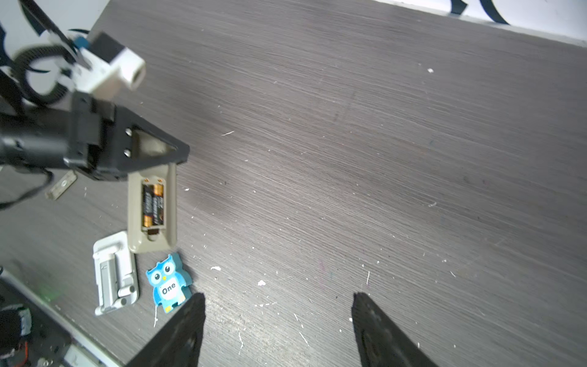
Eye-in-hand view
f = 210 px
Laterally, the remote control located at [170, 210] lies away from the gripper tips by 13 cm left.
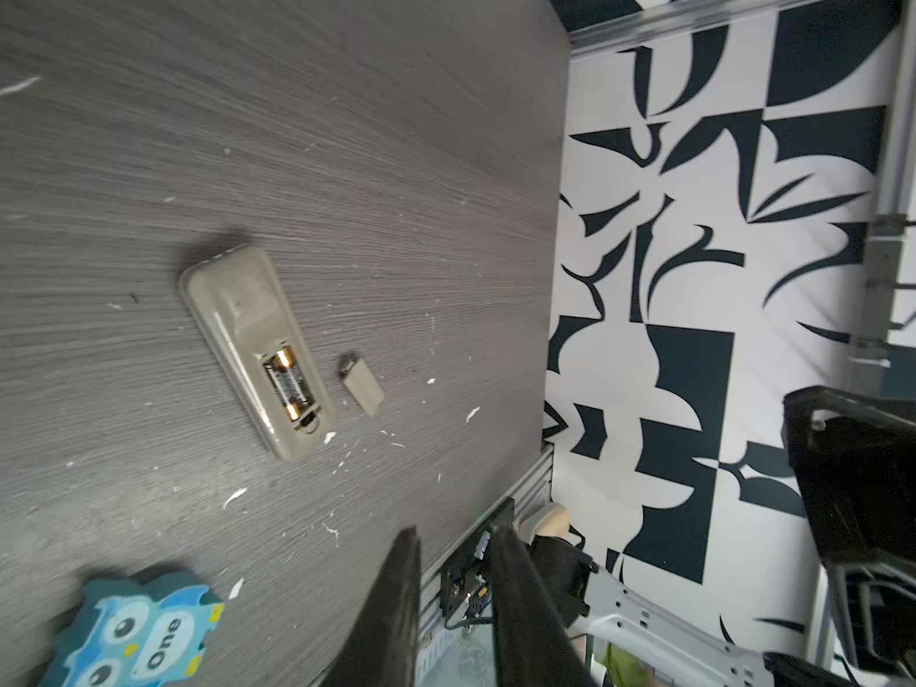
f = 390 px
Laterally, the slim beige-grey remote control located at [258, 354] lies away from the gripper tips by 11 cm left.
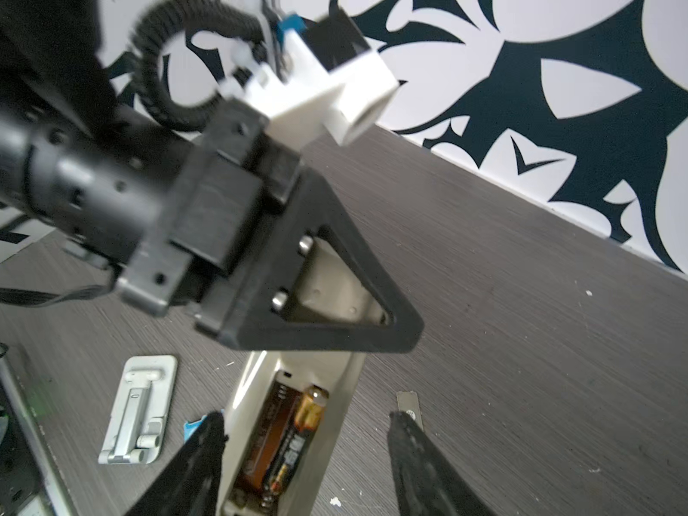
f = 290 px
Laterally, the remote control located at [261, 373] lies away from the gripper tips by 2 cm left.
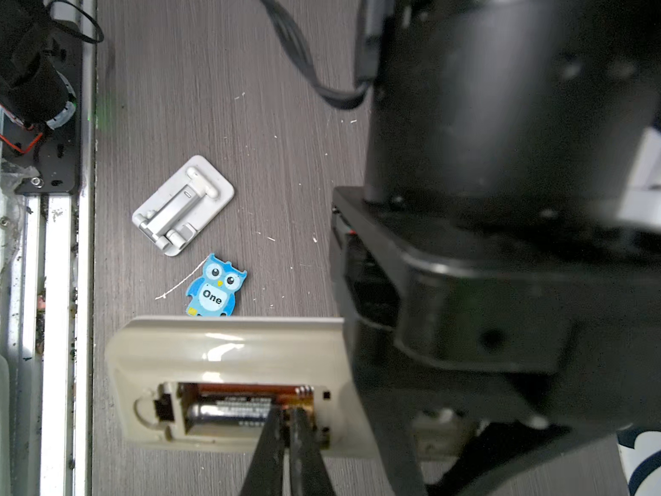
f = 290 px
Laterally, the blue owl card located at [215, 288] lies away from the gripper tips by 8 cm left.
